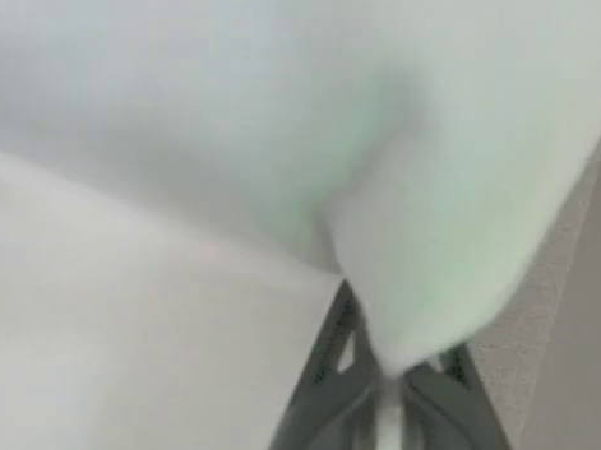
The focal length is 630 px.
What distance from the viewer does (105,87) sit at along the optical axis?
0.144 m

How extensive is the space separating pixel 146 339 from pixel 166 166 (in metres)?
0.043

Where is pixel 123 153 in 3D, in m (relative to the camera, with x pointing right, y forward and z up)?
(-0.040, 0.149, 0.016)

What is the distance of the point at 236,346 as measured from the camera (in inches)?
6.45

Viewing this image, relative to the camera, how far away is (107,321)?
15.7cm

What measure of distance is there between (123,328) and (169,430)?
27mm

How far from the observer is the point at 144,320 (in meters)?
0.160

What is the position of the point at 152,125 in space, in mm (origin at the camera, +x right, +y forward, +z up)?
(-33, 148, 23)

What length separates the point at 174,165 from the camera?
0.497 ft

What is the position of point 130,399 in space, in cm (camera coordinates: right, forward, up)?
(-4.0, 15.8, -4.2)

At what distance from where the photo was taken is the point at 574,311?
0.669 m

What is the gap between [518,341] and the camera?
0.229 m

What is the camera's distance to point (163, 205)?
6.17 inches

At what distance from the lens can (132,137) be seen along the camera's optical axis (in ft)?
0.486
